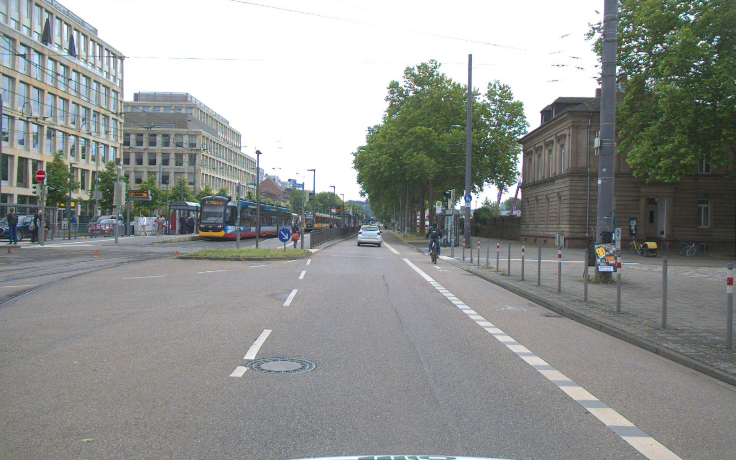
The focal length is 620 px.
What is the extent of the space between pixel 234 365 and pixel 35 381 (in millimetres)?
1932

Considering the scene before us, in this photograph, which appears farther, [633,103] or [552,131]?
[552,131]

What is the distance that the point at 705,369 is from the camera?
7.39m

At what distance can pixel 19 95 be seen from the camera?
207 feet

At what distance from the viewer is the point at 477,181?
67120 mm

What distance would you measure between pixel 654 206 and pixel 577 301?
3828 cm

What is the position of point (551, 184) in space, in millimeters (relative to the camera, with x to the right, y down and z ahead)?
(14619, -3278, 50922)

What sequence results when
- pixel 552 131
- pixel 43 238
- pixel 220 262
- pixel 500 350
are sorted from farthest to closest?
pixel 552 131, pixel 43 238, pixel 220 262, pixel 500 350

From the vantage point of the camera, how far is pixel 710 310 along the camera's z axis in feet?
39.9

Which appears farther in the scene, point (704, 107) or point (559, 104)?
point (559, 104)

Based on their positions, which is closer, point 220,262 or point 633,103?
point 220,262

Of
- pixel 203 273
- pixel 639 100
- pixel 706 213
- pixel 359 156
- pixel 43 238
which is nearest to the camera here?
pixel 203 273

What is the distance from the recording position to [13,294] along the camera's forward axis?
12.7 m

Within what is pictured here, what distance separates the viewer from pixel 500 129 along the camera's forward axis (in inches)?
2520

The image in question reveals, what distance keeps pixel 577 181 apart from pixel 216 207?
27.9 m

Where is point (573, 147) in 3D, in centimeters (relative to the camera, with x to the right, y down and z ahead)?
(1491, -560, 4631)

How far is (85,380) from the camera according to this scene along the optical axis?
19.4ft

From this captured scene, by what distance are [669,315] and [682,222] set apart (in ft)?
127

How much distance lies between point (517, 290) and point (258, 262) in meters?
11.7

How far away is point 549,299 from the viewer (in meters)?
14.1

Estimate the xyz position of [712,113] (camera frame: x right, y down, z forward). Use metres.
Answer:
(19.82, -6.30, 36.24)

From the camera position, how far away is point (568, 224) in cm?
4633

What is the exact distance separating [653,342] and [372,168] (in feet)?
179
